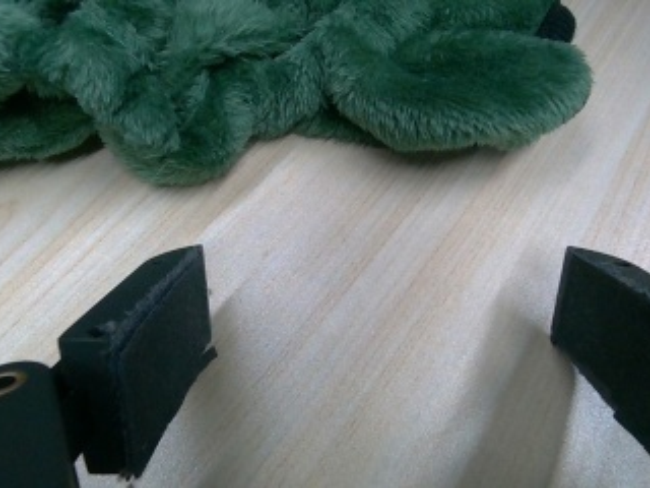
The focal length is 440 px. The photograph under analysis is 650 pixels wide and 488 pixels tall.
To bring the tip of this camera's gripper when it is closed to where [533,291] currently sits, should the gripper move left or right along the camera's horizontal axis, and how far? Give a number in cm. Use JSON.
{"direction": "right", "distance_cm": 3.7}

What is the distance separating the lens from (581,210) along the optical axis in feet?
0.384

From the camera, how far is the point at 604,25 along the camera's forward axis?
152mm

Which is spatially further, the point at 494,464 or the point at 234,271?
the point at 234,271

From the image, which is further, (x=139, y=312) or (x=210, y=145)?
(x=210, y=145)

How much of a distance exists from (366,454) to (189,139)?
84mm

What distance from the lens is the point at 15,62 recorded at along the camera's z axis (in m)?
0.100

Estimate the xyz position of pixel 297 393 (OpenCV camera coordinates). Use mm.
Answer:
(-6, 33, 98)

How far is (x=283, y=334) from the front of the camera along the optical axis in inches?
4.10

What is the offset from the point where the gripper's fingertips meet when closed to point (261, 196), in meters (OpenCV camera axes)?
(-0.032, -0.021, 0.010)

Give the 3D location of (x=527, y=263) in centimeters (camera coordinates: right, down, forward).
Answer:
(5.2, 0.5, 11.0)

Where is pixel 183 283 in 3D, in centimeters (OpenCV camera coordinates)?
(-2.5, 0.7, 7.8)

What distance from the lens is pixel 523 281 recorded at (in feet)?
0.354

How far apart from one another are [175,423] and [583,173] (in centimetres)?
12.4

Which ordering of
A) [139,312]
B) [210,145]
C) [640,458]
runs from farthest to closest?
[210,145]
[640,458]
[139,312]

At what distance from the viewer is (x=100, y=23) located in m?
0.100

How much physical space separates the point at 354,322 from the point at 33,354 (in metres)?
0.075

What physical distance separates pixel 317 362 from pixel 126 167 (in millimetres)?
79

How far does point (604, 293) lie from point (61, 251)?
125 mm

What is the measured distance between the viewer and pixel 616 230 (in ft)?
0.373

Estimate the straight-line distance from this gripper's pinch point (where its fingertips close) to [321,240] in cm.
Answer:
1.7

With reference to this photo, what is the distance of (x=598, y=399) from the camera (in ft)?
0.310

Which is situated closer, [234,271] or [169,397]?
[169,397]

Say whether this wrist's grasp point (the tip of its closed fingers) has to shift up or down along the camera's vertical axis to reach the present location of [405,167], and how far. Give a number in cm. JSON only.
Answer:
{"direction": "up", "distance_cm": 2.9}

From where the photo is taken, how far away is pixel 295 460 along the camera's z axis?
0.300 ft

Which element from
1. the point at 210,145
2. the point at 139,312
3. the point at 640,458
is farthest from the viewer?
the point at 210,145

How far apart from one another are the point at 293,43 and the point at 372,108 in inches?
1.21
